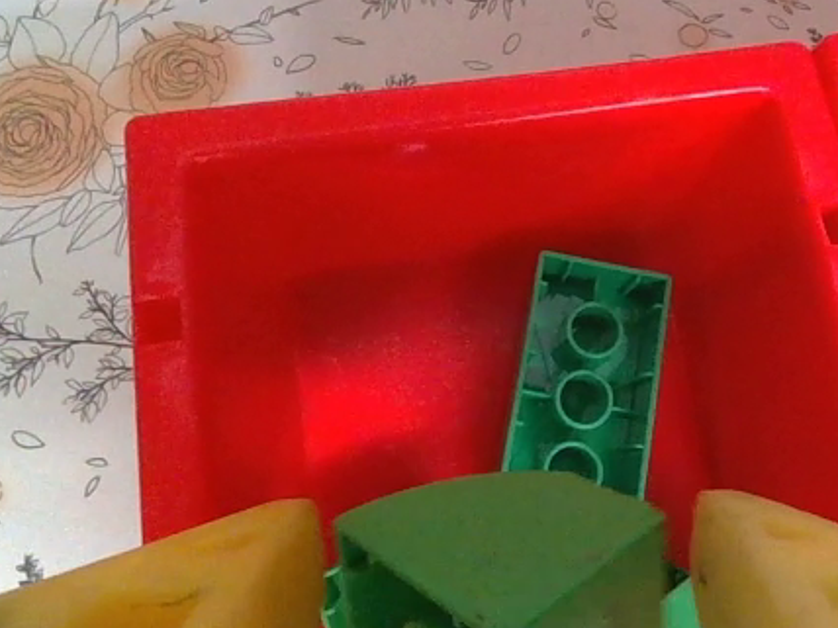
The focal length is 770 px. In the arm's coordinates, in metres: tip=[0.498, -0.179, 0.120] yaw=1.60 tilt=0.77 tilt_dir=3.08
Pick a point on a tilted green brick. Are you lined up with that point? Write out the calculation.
Tilted green brick: at (508, 558)
Going straight down, the gripper lands at: (508, 534)
Offset right in the picture: about 0.000 m
Offset up in the picture: about -0.003 m
Picture right, in the arm's axes = (cos(yaw), sin(yaw)) = (cos(1.60), sin(1.60)) = (-0.029, 1.000)
Picture up, in the arm's axes = (-sin(yaw), cos(yaw)) = (-1.000, -0.029)
Move = offset right * picture right + offset up * picture up = 0.000 * (-0.029, 1.000) + (-0.003) * (-1.000, -0.029) = (0.003, 0.000) m
Target = tip + move = (0.498, -0.179) + (0.003, 0.000) = (0.501, -0.179) m
Distance to move = sqrt(0.003^2 + 0.000^2) = 0.003 m
Lined up (within 0.02 m)? 0.003 < 0.02, so yes
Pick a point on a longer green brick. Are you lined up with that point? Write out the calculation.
Longer green brick: at (590, 372)
Going straight down, the gripper lands at: (508, 534)
Offset right in the picture: about 0.025 m
Offset up in the picture: about 0.031 m
Picture right, in the arm's axes = (cos(yaw), sin(yaw)) = (cos(1.60), sin(1.60)) = (-0.029, 1.000)
Picture up, in the arm's axes = (-sin(yaw), cos(yaw)) = (-1.000, -0.029)
Move = offset right * picture right + offset up * picture up = 0.025 * (-0.029, 1.000) + 0.031 * (-1.000, -0.029) = (-0.032, 0.024) m
Target = tip + move = (0.498, -0.179) + (-0.032, 0.024) = (0.466, -0.155) m
Distance to move = sqrt((-0.032)^2 + 0.024^2) = 0.040 m
Lined up (within 0.02 m)? 0.040 >= 0.02, so no
